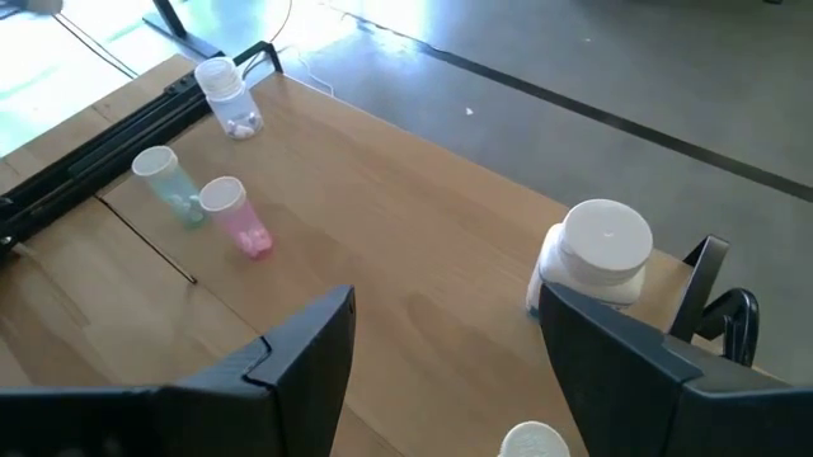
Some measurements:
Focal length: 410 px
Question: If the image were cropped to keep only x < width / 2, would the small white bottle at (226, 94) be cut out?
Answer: no

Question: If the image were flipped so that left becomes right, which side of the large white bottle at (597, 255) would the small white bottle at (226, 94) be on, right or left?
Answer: right

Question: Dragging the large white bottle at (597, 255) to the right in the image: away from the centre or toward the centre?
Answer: away from the centre

